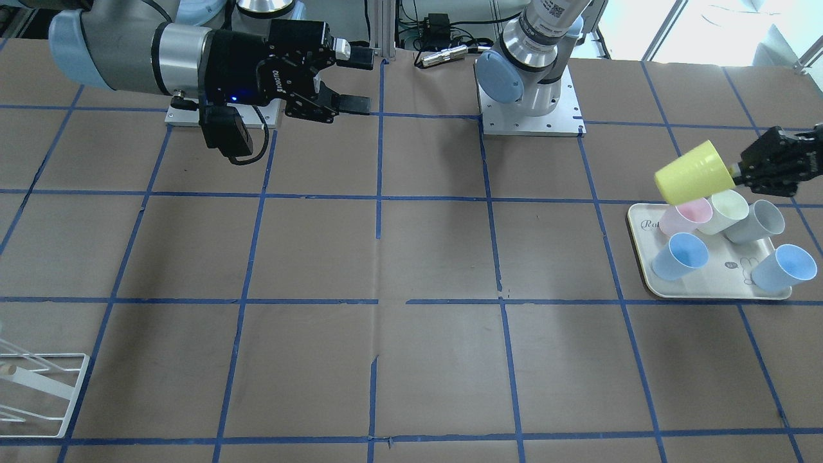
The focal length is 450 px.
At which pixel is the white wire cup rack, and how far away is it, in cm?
(71, 392), 73.9 cm
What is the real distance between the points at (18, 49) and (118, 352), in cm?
90.5
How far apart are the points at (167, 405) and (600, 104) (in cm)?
115.3
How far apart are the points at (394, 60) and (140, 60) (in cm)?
81.5
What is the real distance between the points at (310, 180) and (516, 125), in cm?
50.5
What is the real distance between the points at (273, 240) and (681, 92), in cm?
109.6
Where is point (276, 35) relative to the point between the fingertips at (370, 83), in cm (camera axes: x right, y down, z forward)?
-8.3, -2.2, -7.6
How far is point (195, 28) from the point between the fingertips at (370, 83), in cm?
18.7
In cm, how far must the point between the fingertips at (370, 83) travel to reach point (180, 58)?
19.5
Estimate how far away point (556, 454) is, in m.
0.74
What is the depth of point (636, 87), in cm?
118.2
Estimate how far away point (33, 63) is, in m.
1.11
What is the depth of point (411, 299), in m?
0.86
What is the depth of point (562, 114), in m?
1.10
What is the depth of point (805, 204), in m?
1.01
